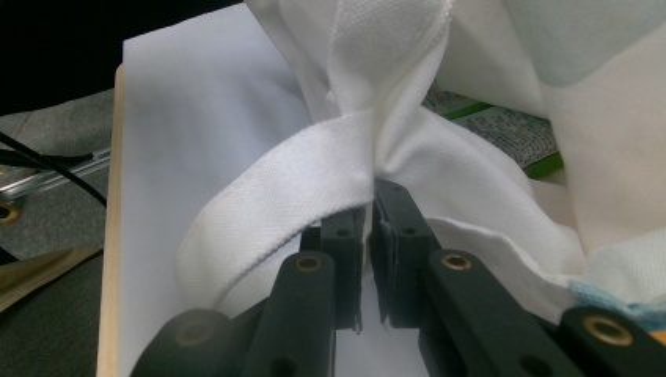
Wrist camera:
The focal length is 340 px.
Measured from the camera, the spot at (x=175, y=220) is 237 millimetres away.
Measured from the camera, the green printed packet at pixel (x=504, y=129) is 206 millimetres away.
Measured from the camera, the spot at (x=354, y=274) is 80 millimetres away.
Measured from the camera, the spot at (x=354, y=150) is 95 millimetres away.
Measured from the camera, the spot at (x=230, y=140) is 270 millimetres away.
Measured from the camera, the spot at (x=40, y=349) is 287 millimetres away.
